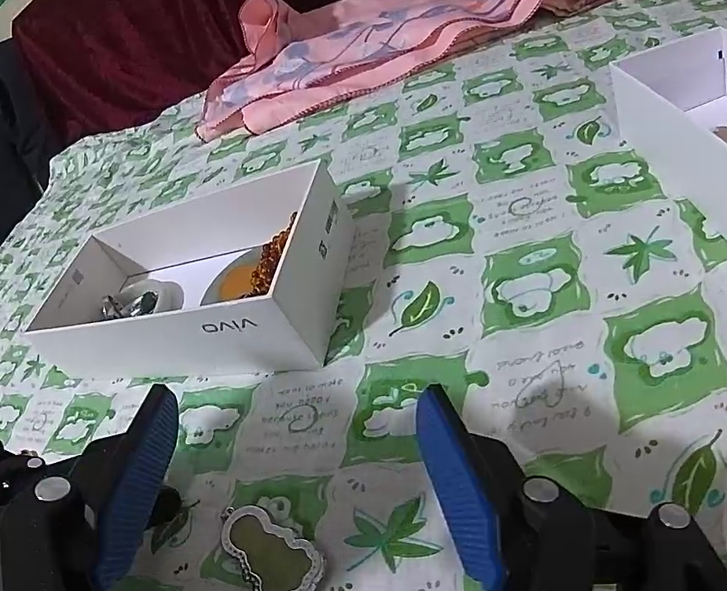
The pink cloth near <418, 34> lies at roughly 39.0 cm from the camera.
The vector from the spot at <268, 119> to the pink cloth near <418, 34> has a length of 15.8 cm.
Of the spot at <16, 154> and the spot at <663, 160>, nearest the camera position is the spot at <663, 160>.
Seen from the camera, the spot at <268, 119> lies at a depth of 40.4 cm.
Between the spot at <249, 83> and the spot at <23, 91>, the object deeper in the scene is the spot at <23, 91>.
The spot at <395, 314> is at a depth of 20.5 cm.
The spot at <392, 16> sits 49.4 cm from the camera.
